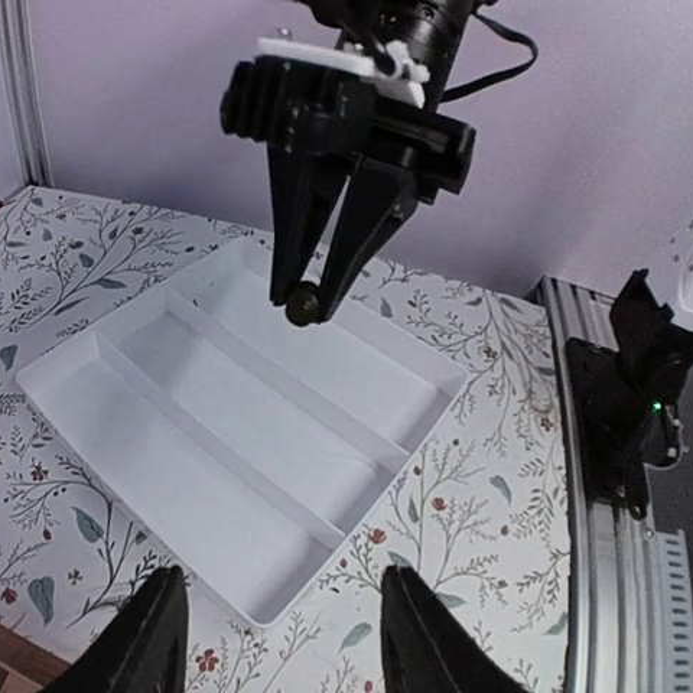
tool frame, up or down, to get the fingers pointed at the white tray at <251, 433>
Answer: down
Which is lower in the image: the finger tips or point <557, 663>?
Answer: point <557, 663>
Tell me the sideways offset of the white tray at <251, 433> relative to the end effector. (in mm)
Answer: left 24 mm
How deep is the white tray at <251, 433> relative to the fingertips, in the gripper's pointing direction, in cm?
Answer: 24.2 cm
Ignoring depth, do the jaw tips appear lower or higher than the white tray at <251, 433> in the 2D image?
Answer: lower
